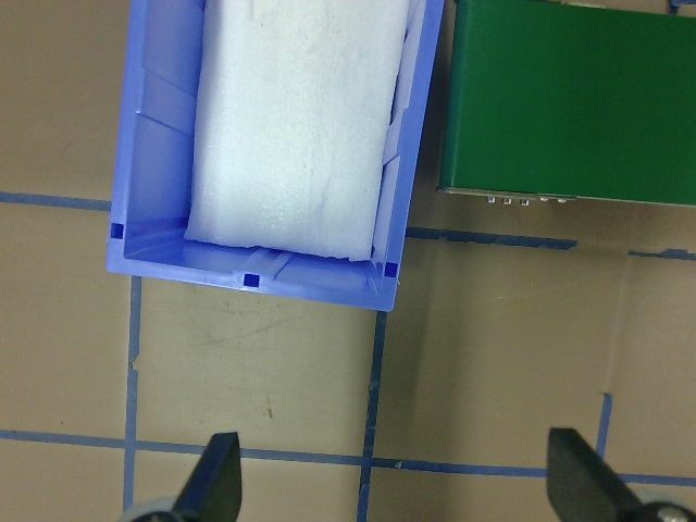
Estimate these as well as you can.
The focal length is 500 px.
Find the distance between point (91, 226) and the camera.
about 19in

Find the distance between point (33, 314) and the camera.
about 19in

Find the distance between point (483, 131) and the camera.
about 16in

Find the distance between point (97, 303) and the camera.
about 19in

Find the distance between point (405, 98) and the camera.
about 14in

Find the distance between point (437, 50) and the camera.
about 18in

